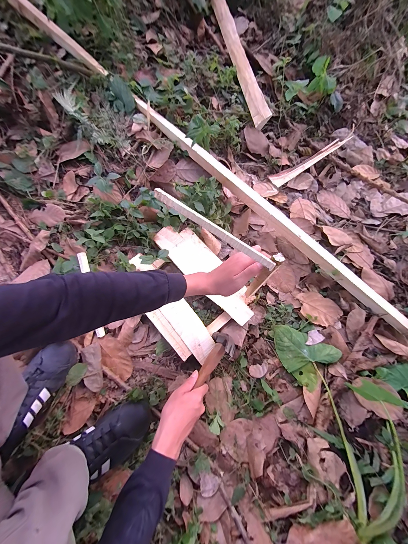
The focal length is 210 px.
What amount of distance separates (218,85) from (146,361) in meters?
0.913

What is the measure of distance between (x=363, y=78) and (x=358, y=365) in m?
0.875

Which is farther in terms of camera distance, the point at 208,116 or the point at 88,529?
the point at 208,116

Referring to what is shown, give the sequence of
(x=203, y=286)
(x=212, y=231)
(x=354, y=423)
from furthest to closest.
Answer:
(x=354, y=423), (x=203, y=286), (x=212, y=231)

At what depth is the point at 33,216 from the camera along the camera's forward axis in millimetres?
609

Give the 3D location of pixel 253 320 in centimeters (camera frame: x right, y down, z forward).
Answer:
(13.8, 13.4, 56.6)

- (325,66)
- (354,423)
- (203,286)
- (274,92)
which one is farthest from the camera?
(274,92)

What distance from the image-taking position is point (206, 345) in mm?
524

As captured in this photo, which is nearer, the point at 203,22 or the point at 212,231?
the point at 212,231

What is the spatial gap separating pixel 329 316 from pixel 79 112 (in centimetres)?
94.5

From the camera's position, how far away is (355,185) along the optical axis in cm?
68.7

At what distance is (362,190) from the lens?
68.5 centimetres

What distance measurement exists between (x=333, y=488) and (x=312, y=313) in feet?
1.133

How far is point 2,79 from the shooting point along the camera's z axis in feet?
2.229

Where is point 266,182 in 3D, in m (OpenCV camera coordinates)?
(0.211, -0.301, 0.688)

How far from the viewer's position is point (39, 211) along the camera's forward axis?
600 millimetres

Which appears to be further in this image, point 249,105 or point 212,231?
point 249,105

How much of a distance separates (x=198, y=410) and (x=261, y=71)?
108.8 cm

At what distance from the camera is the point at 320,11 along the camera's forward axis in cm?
72.8

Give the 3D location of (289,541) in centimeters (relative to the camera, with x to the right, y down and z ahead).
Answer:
(15.1, 47.6, 36.3)

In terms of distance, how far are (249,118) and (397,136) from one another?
55.0 cm

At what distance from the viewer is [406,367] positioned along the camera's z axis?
0.482 m

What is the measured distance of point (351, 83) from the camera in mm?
654
